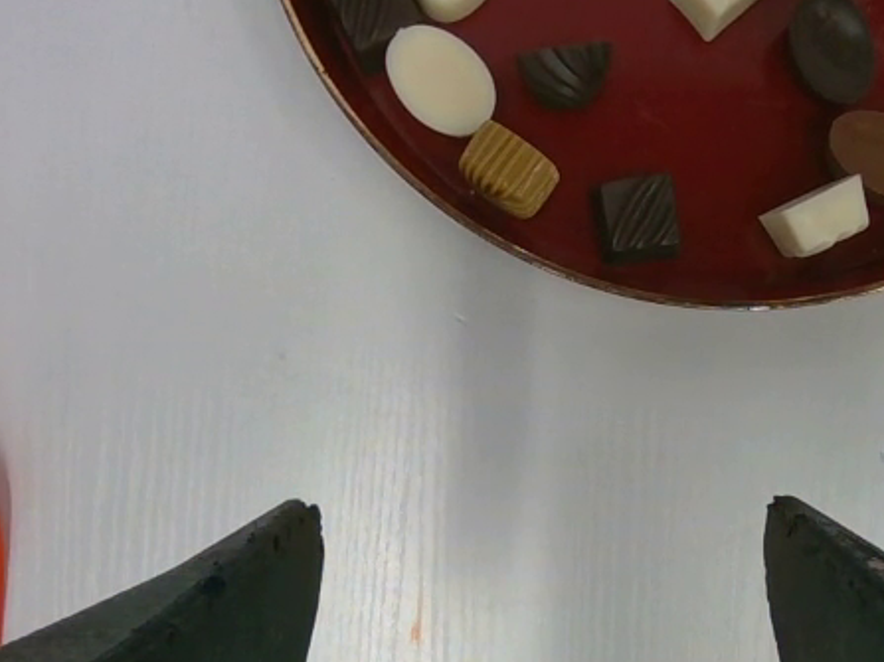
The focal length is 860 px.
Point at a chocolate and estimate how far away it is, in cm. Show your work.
Location: (564, 70)
Edge pixels: (524, 82), (605, 73)
Apparent size = sqrt((605 - 524)**2 + (82 - 73)**2) = 81 px
Physical size ~ 2.5 cm
Distance = focal length * physical size / apparent size = 860 * 2.5 / 81 = 26.5 cm
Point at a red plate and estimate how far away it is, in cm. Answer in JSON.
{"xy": [703, 113], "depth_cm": 28.2}
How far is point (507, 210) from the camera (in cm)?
27.2
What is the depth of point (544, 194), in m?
0.266
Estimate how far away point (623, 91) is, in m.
0.282
